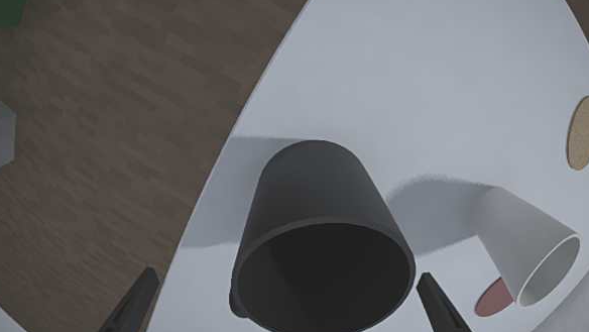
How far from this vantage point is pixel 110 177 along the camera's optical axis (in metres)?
0.872

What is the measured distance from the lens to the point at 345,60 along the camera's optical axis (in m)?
0.171

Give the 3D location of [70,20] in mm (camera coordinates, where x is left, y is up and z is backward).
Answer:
(837, 548, -633)

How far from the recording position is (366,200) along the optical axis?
0.388 feet

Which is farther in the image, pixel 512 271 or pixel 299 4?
pixel 299 4

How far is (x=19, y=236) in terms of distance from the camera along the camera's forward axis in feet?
3.467

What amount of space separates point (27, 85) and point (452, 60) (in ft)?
4.723

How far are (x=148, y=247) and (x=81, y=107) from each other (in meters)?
0.650

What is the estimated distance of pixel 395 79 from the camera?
0.575 feet

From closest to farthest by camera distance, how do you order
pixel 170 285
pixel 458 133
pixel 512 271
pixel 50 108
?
pixel 512 271, pixel 458 133, pixel 170 285, pixel 50 108

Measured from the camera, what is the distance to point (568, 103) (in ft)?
0.561

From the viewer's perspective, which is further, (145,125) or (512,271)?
(145,125)

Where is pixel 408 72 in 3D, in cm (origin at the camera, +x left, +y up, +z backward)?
(-8.3, 6.8, -17.3)

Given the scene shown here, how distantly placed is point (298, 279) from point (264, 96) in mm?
131

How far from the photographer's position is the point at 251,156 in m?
0.199

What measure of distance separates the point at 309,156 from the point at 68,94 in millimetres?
1096

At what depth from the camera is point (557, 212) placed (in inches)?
8.76
